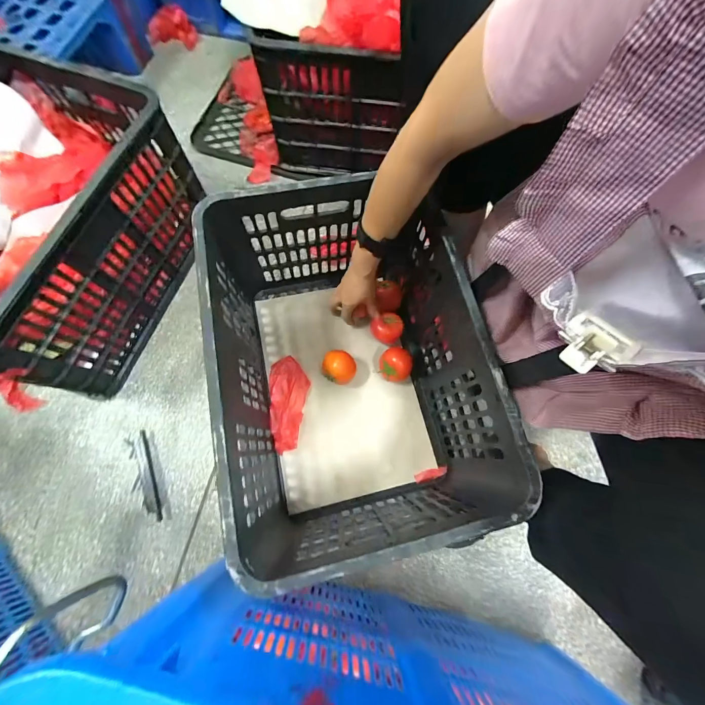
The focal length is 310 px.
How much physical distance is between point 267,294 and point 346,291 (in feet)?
0.653

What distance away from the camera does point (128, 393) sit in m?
0.611

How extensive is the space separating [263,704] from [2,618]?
1.688 ft

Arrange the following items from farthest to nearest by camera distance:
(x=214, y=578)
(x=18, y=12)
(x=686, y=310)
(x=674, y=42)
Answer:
(x=18, y=12) → (x=214, y=578) → (x=686, y=310) → (x=674, y=42)

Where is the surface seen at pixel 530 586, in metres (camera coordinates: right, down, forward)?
(0.308, 0.406, 0.536)

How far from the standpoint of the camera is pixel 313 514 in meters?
0.526

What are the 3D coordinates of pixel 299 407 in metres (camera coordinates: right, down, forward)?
(-0.105, 0.108, 0.605)

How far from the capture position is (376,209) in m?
0.405

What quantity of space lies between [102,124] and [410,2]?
61.8 centimetres

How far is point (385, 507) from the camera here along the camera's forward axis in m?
0.486

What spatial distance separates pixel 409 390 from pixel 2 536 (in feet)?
2.522

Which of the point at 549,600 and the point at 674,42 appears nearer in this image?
the point at 674,42

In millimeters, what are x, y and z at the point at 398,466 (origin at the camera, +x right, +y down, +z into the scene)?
(89, 219, 596)

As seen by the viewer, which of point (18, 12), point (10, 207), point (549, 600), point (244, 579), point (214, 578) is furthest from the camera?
point (18, 12)

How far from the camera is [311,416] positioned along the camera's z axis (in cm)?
61.0

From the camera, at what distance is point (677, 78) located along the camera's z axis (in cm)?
14.7

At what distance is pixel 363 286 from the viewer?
0.522 m

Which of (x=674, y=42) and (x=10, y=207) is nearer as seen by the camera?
(x=674, y=42)

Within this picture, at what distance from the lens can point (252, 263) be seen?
0.646 m

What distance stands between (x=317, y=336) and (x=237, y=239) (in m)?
0.243

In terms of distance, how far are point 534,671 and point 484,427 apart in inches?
12.12

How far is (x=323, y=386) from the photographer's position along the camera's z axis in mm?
626

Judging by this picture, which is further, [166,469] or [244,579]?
[166,469]
